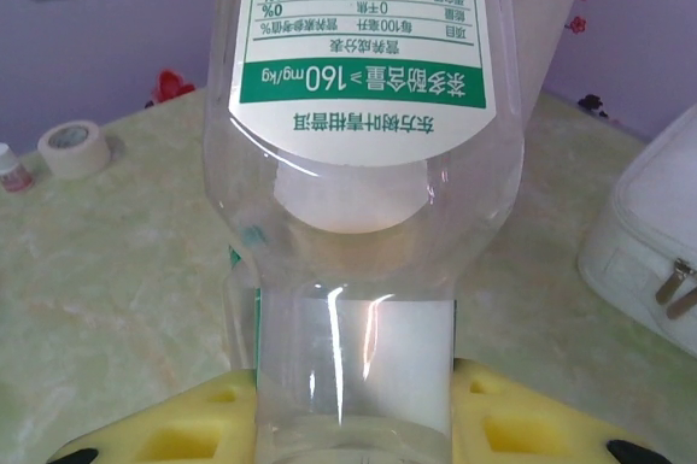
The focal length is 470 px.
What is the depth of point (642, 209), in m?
0.339
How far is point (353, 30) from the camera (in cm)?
7.5
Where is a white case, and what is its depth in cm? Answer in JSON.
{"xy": [660, 217], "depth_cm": 33.3}
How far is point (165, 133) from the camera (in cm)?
58.6
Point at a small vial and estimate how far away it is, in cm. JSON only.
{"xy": [4, 163], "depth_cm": 49.2}
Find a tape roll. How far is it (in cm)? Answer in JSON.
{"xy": [74, 148], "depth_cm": 51.0}
